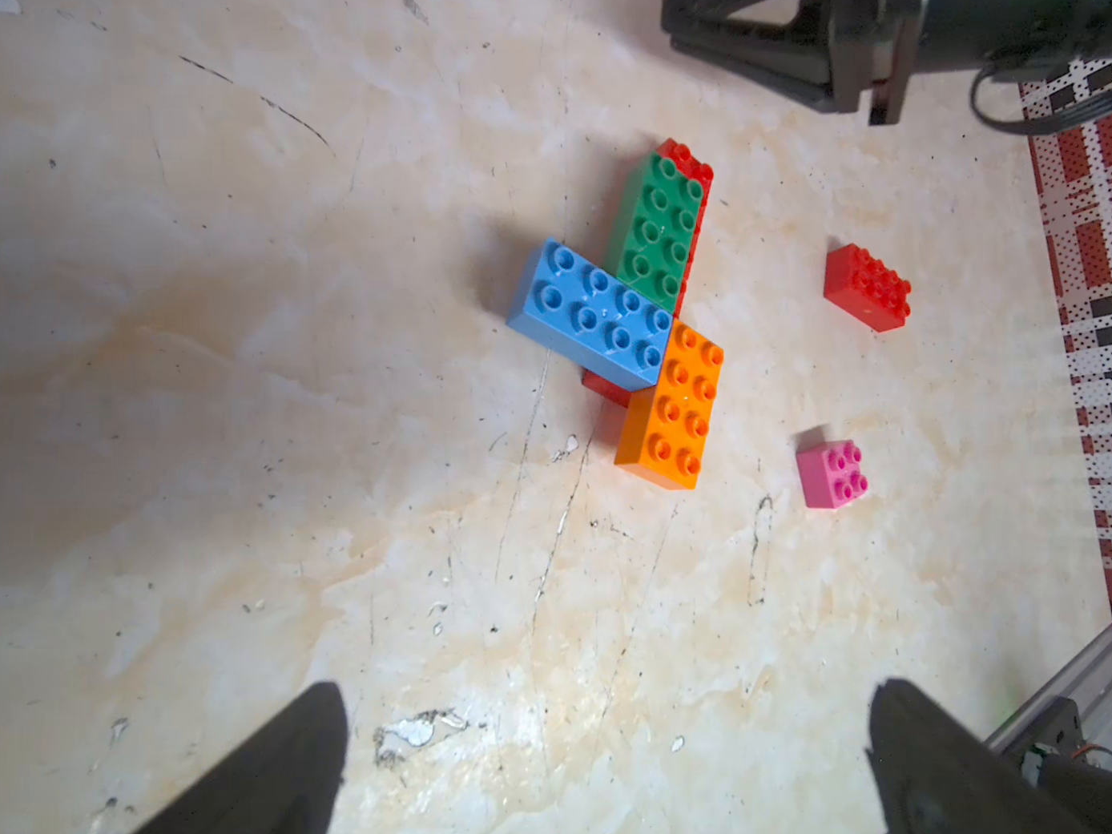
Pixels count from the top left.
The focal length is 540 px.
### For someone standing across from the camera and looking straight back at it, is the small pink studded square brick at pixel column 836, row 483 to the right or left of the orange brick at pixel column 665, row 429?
Left

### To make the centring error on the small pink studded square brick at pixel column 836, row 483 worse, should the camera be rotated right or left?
Left

